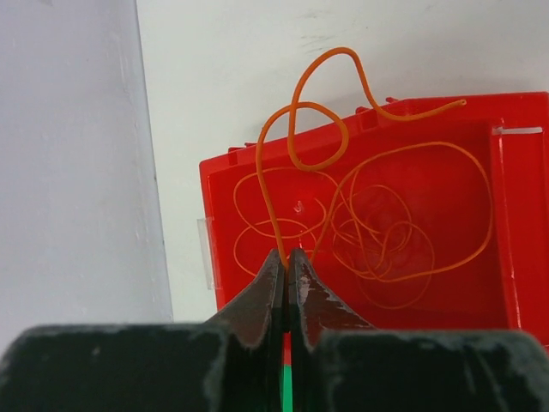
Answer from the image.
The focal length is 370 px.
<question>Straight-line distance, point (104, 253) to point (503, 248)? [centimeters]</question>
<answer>It comes to 39 centimetres.</answer>
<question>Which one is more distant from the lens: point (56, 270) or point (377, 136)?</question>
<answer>Point (56, 270) is further away.</answer>
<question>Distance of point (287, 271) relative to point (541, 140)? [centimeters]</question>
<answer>It comes to 12 centimetres.</answer>
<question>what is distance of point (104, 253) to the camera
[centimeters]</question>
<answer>About 42 centimetres from the camera.</answer>
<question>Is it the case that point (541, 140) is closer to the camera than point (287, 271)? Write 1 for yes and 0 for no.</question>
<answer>0</answer>
